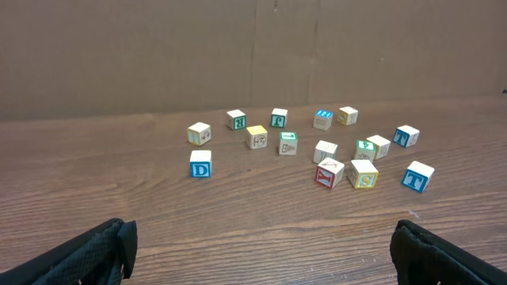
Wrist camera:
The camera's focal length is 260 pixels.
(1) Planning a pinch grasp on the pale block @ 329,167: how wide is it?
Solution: Best guess: 3.6 cm.
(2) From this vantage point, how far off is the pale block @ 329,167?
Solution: Looks like 37.2 cm.
